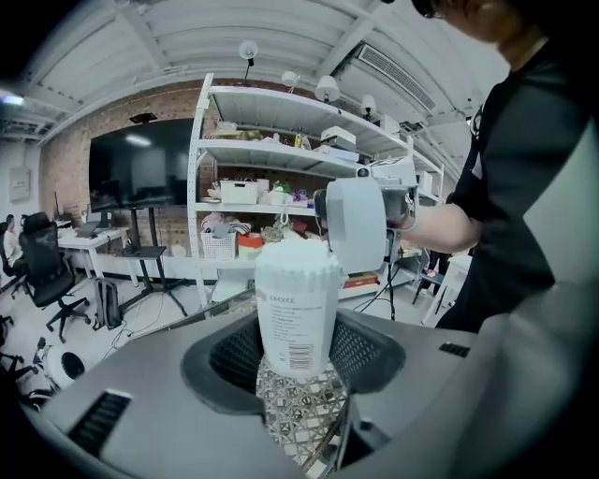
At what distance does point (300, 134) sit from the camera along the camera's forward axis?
93.9 cm

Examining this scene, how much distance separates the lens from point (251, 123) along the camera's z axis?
1186 millimetres

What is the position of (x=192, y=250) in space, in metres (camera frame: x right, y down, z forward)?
(-0.732, 0.069, 0.876)

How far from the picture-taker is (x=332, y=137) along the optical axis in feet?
3.209

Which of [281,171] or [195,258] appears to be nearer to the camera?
[195,258]

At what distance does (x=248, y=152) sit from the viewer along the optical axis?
952 millimetres

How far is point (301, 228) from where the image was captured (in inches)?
51.68

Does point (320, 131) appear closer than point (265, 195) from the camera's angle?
No

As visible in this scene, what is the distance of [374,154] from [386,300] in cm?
201.4

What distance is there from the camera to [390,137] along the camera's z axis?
3.446ft

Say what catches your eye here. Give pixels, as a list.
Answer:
- white lid [356,224]
- cotton swab container [298,308]

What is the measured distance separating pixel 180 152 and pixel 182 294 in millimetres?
1494

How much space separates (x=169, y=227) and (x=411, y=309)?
312.3 centimetres

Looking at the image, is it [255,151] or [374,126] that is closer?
[255,151]

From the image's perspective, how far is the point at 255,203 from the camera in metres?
0.919

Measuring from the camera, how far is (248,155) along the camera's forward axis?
1.042m

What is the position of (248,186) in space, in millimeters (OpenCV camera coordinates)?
(-299, -347, 847)

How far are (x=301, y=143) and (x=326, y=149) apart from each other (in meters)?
0.204
